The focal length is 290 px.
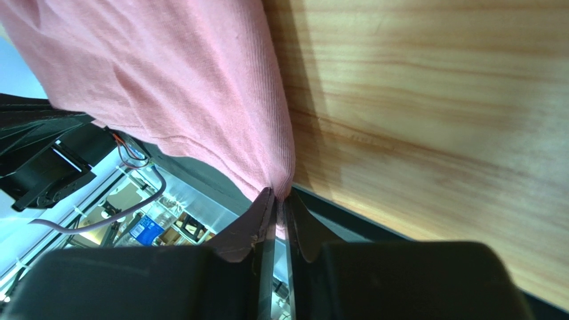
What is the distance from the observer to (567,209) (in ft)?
0.236

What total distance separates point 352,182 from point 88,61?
0.563 ft

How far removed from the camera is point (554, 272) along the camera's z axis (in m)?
0.093

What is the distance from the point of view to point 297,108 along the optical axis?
0.368 ft

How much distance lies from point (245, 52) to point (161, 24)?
0.145ft

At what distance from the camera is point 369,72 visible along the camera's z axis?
7.8cm

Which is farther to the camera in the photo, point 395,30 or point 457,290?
point 395,30

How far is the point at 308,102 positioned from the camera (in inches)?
4.11

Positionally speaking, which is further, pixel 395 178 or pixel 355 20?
pixel 395 178

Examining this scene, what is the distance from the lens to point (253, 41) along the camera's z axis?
8.8 cm

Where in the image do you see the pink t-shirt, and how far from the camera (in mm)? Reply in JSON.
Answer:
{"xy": [174, 80], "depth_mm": 142}

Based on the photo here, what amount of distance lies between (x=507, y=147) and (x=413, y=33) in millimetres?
37

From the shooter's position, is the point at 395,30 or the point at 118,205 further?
the point at 118,205

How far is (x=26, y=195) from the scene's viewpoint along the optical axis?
14.09 inches

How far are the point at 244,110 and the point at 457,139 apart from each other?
81 millimetres

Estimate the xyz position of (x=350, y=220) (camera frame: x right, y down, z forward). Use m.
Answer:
(0.040, 0.036, 0.166)

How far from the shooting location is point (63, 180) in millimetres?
388

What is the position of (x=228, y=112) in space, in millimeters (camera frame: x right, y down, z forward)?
(-25, -22, 135)
